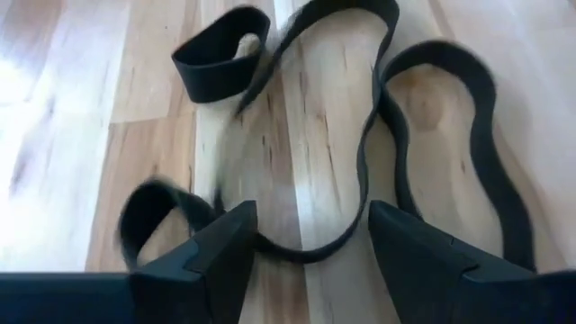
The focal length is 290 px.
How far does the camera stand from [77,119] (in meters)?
0.145

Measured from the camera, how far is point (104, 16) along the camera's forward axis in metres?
0.174

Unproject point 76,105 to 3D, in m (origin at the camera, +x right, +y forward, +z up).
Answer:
(-0.110, 0.148, 0.030)

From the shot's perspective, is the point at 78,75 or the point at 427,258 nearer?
the point at 427,258

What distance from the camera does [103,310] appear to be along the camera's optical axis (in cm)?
3.6

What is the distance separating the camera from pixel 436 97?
14.1 cm

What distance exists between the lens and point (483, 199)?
120mm

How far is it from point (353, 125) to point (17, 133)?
16.5 centimetres

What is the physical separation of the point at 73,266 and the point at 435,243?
133 mm

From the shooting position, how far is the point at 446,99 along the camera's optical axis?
140mm

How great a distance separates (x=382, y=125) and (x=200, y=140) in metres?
0.085

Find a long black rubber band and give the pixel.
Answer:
(397,136)

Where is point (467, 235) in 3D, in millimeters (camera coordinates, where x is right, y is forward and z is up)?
(70, 114, -28)

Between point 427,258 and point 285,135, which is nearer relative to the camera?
point 427,258

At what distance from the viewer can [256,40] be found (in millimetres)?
156

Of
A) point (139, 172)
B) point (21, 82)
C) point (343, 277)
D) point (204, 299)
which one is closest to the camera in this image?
point (204, 299)

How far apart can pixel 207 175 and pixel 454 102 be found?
121mm

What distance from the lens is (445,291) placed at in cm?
6.3
